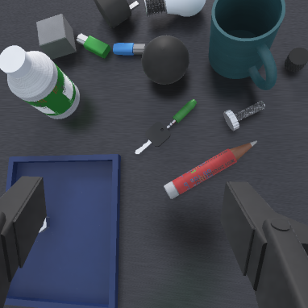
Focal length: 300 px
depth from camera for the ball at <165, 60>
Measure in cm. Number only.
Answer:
33.5
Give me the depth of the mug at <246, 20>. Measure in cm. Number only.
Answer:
36.3
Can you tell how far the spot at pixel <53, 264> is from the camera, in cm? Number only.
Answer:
36.1
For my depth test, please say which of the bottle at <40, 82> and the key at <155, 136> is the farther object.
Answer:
key
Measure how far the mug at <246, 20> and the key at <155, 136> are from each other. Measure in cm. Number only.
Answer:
17.3
